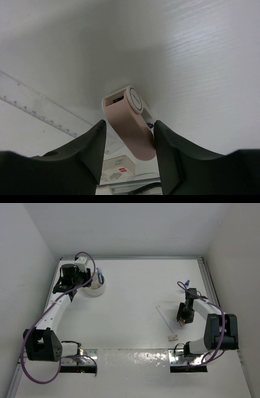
**i need the depth for the label at (x=118, y=164)
(in centimeters) Roughly is fine. Answer in a sentence.**
The z-distance from the camera to the label at (x=118, y=164) is 21 cm.

**Could you work out the distance between the chunky pink eraser at (x=134, y=140) and the white worktop at (x=195, y=49) in centimeters? Roughly is fine. Answer in a sentence.**
The Euclidean distance from the chunky pink eraser at (x=134, y=140) to the white worktop at (x=195, y=49) measures 9 cm.

**Which one is more distant from the lens: the spot at (x=59, y=116) or the spot at (x=239, y=50)? Answer in a sentence.**
Of the spot at (x=59, y=116) and the spot at (x=239, y=50), the one with the larger depth is the spot at (x=59, y=116).

**Would you say the chunky pink eraser at (x=134, y=140) sits under 7 cm away from the camera? Reply YES or NO.**
NO

**The spot at (x=158, y=14) and the label at (x=118, y=164): distance in centimeters? Roughly is fine. Answer in a sentence.**
The distance from the spot at (x=158, y=14) to the label at (x=118, y=164) is 18 cm.

**Checking: how far is the spot at (x=18, y=185) from the spot at (x=239, y=50) in centimeters? Roughly is fine. Answer in a sentence.**
The vector from the spot at (x=18, y=185) to the spot at (x=239, y=50) has a length of 15 cm.

**So how far away from us is the spot at (x=158, y=14) in this picture in centimeters? Roughly is fine. Answer in a sentence.**
The image puts the spot at (x=158, y=14) at a depth of 11 cm.

